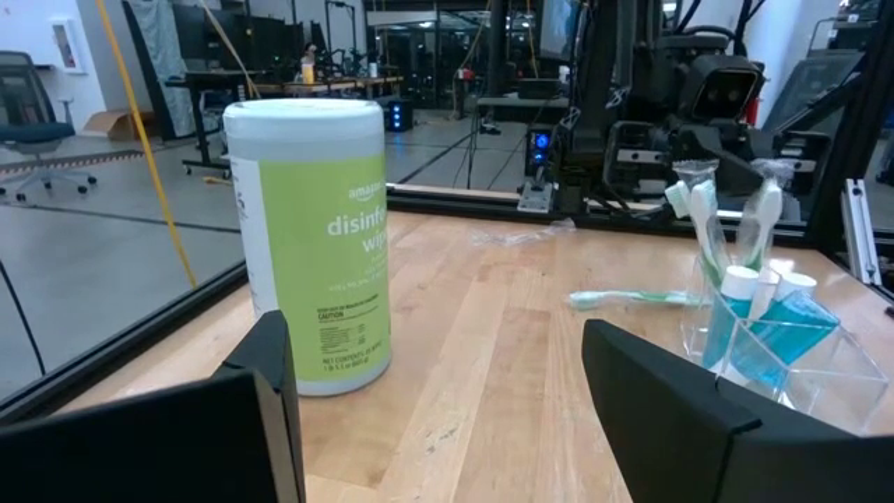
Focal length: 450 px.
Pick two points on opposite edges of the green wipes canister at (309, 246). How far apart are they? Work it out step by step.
True span: about 9.7 cm
Edges: (245, 249), (386, 244)
Span in pixels = sqrt((386 - 245)^2 + (249 - 244)^2) = 141 px
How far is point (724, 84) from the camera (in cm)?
38.1
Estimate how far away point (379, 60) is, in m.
4.850
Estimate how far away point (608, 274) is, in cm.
56.4
